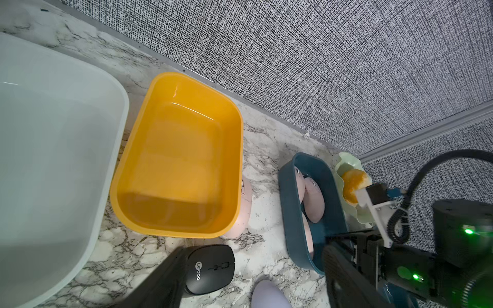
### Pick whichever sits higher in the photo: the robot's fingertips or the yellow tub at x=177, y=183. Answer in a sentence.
In the photo, the yellow tub at x=177, y=183 appears higher than the robot's fingertips.

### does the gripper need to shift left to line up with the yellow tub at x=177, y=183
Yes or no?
yes

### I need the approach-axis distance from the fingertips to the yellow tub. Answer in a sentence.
In the gripper's forward direction, the gap from the tips to the yellow tub measures 0.171 metres.

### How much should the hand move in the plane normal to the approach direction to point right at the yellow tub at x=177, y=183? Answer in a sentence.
The alignment correction needed for the yellow tub at x=177, y=183 in gripper coordinates is 0.122 metres to the left and 0.076 metres down.

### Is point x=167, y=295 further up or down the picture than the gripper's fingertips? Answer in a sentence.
Point x=167, y=295 is further down in the picture.

